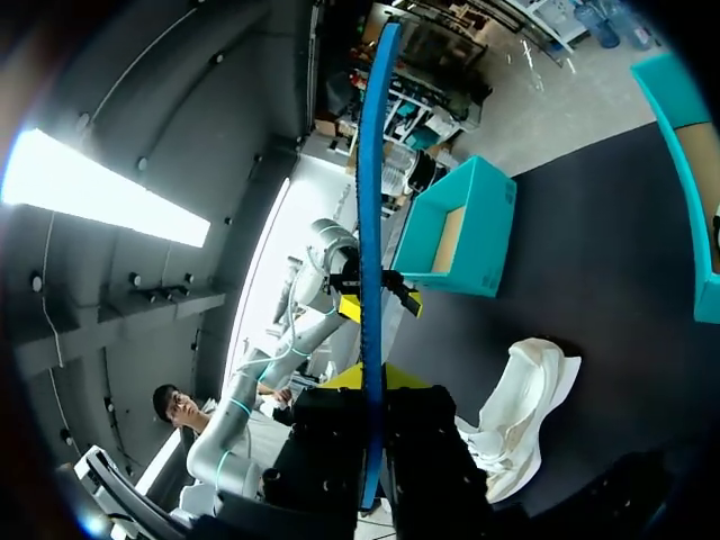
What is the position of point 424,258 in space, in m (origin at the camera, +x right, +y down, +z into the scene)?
(0.170, -0.066, 0.813)

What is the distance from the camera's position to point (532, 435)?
20.6 centimetres

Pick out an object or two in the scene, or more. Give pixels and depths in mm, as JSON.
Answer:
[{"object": "insole", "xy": [371, 203], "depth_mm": 74}, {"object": "shoe", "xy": [520, 415], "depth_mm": 267}]

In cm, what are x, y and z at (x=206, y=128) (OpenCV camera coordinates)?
(-232.6, -203.9, 213.3)

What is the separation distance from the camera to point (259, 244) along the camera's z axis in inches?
172.02

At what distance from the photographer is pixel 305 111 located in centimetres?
374.7

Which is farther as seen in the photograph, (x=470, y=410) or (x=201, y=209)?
(x=201, y=209)

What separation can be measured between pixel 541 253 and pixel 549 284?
2.74 inches

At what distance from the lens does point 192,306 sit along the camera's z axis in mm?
2988

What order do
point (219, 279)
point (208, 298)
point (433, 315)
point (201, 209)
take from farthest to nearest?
point (219, 279), point (208, 298), point (201, 209), point (433, 315)

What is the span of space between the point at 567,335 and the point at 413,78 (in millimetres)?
3297

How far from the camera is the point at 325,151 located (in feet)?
14.999

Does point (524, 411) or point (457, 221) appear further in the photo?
point (457, 221)

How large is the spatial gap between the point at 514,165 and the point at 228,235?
5.042m

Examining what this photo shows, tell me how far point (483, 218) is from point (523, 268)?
135mm

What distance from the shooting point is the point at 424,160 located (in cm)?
149.0

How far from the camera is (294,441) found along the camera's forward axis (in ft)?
0.199

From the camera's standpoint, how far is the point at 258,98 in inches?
111.59
